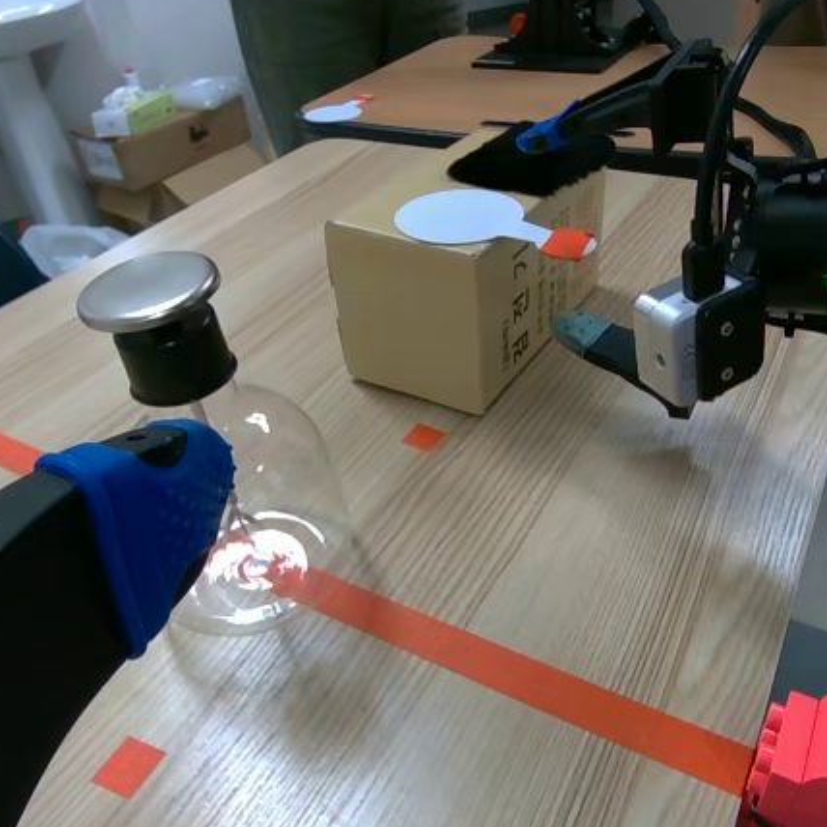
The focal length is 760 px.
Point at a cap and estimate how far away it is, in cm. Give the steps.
Location: (149, 300)
Opposite edges: (141, 257), (170, 405)
Apparent size = sqrt((170 - 141)^2 + (405 - 257)^2) = 151 px
Physical size: about 5.5 cm
Distance from the camera = focal length * physical size / apparent size = 760 * 5.5 / 151 = 27.7 cm
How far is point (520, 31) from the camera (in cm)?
108.2
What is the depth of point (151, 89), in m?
2.249
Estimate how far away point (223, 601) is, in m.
0.320
